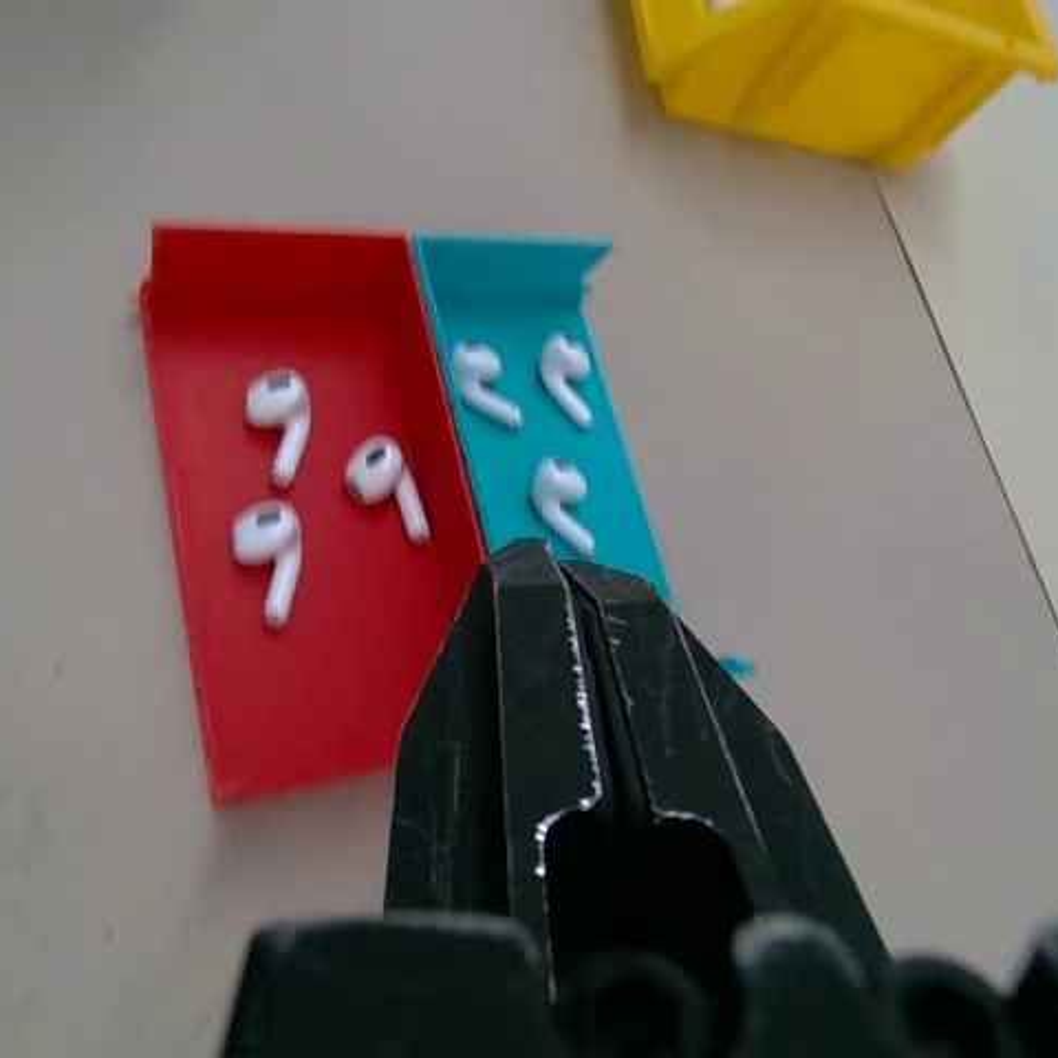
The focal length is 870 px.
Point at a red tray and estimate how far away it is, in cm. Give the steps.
Location: (303, 704)
Endpoints: (282, 231), (362, 770)
Size in pixels = sqrt((362 - 282)^2 + (770 - 231)^2) = 545 px
Real size ≈ 14.8 cm
Depth = focal length * real size / size in pixels = 870 * 14.8 / 545 = 23.6 cm
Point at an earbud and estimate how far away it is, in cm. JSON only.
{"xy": [378, 472], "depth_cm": 24.6}
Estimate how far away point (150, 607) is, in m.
0.225
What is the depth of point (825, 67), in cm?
35.0
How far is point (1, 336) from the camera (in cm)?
23.8
